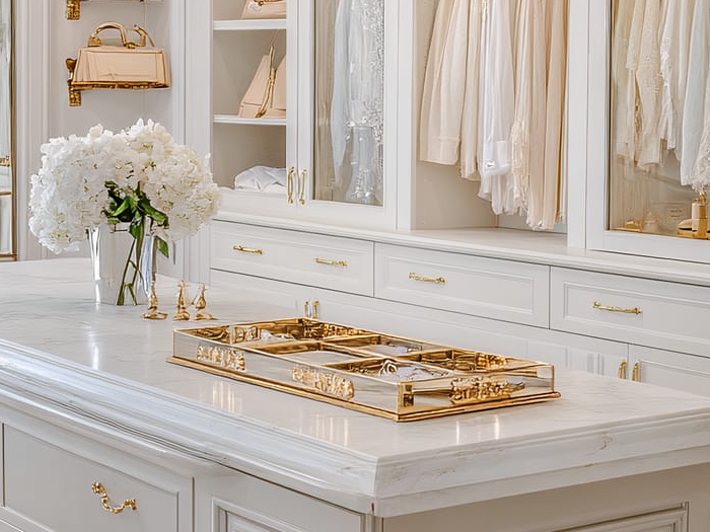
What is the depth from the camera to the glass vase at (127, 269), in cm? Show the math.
Opposite edges: (123, 225), (123, 305)
True size across the line of sight: about 18.0 cm
Apparent size = 305 - 225 = 80 px
Focal length: about 1420 px
Distance from the camera = focal length * true size / apparent size = 1420 * 18.0 / 80 = 319.5 cm
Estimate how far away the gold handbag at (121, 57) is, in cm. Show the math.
Opposite edges: (67, 60), (166, 59)
True size across the line of sight: about 37.5 cm
Apparent size = sqrt((166 - 67)^2 + (60 - 59)^2) = 99 px
Distance from the camera = focal length * true size / apparent size = 1420 * 37.5 / 99 = 537.9 cm
